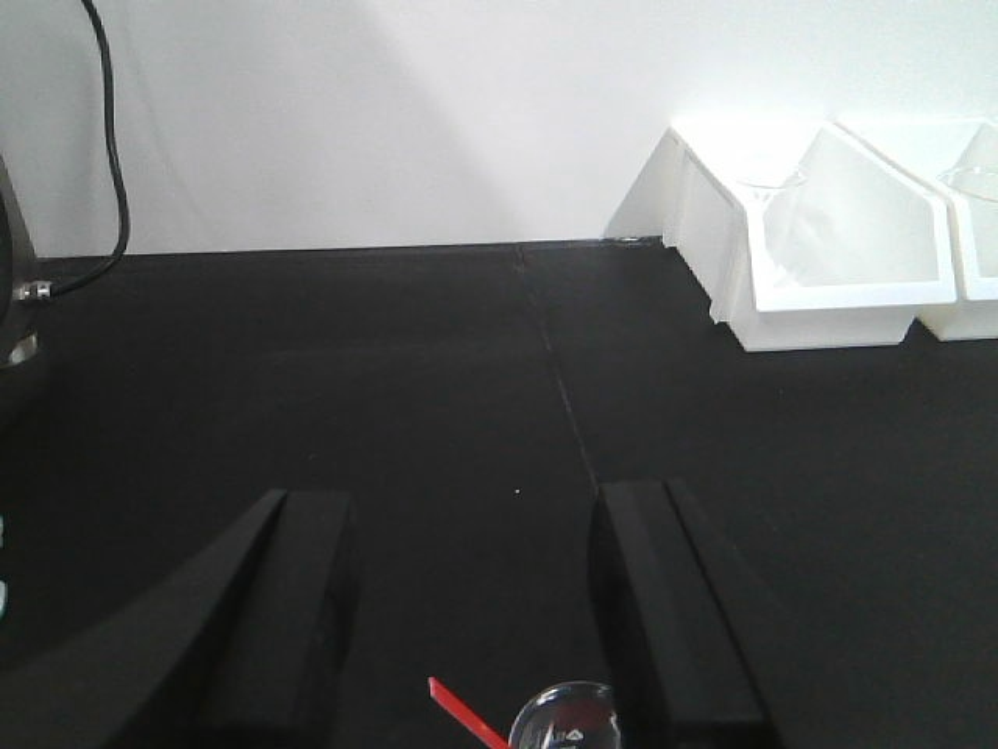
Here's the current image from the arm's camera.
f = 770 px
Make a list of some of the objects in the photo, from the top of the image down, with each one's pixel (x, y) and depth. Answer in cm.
1. white plastic bin: [958, 158], 75.2 cm
2. clear glass cup: [763, 186], 73.0 cm
3. white plastic bin: [797, 234], 71.9 cm
4. red stick: [443, 696], 25.3 cm
5. clear glass cup: [568, 715], 30.2 cm

